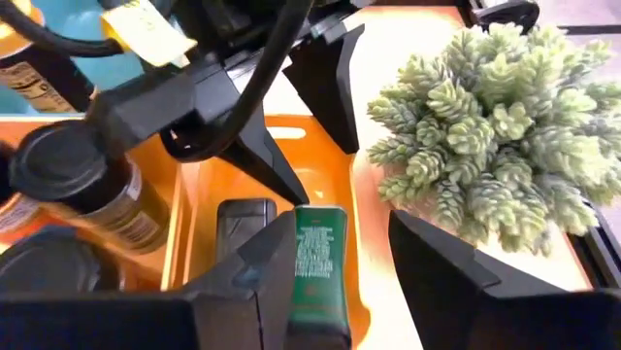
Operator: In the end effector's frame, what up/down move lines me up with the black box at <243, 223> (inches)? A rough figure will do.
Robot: down: 1 in
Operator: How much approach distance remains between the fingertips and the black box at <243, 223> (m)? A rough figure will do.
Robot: roughly 0.05 m
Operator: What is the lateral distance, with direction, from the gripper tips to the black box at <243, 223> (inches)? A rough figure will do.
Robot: left: 2 in
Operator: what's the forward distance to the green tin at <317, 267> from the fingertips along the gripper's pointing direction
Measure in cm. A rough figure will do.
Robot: roughly 2 cm
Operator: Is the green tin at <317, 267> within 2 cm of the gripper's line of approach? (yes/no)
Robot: no
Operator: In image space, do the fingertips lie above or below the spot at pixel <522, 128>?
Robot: below
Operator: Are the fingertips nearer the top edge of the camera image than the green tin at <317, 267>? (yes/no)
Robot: yes
